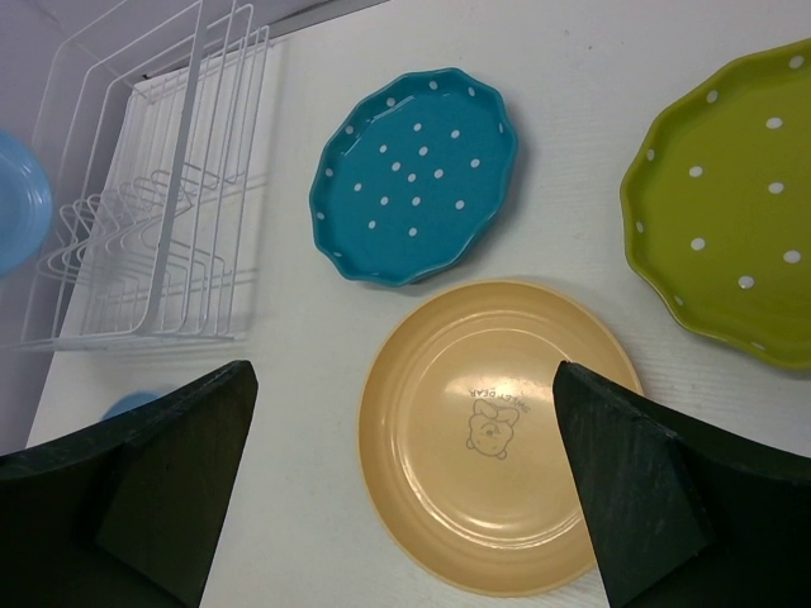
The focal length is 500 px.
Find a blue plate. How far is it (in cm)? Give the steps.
Position in the image: (415, 170)
Endpoints: (340, 271), (485, 85)
Apparent size = √((485 - 340)² + (271 - 85)²) = 236 px
Physical size ≈ 19.0 cm
Depth = focal length · physical size / apparent size = 500 · 19.0 / 236 = 40.3 cm
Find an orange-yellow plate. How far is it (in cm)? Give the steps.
Position in the image: (465, 465)
Endpoints: (451, 582), (529, 283)
Apparent size = √((529 - 451)² + (582 - 283)²) = 309 px
Physical size ≈ 19.9 cm
Depth = focal length · physical size / apparent size = 500 · 19.9 / 309 = 32.2 cm
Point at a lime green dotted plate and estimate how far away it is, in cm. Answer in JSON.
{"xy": [716, 184], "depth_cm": 30.4}
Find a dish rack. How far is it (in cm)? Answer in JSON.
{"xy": [150, 184], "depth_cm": 65.4}
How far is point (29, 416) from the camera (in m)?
0.69
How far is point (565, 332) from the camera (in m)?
0.33
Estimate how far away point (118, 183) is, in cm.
70.7
